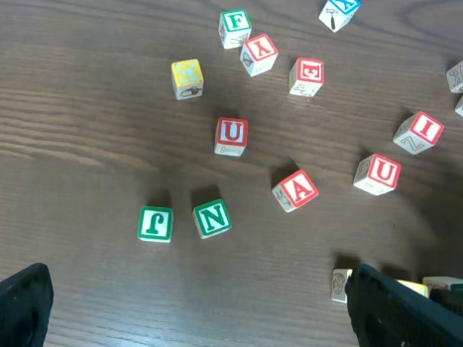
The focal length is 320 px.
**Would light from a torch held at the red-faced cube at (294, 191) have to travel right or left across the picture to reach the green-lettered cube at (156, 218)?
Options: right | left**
left

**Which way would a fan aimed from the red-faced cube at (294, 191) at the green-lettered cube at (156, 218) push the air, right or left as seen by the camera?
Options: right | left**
left

